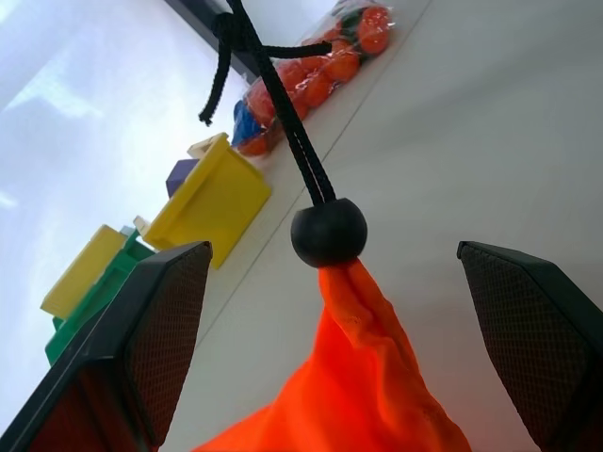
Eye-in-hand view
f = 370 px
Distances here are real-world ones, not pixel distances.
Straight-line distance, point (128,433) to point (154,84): 30.1 inches.
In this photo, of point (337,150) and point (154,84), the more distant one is point (154,84).
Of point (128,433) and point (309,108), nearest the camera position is point (128,433).
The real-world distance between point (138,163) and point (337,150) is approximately 20.6 inches.
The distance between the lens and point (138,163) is 28.1 inches.
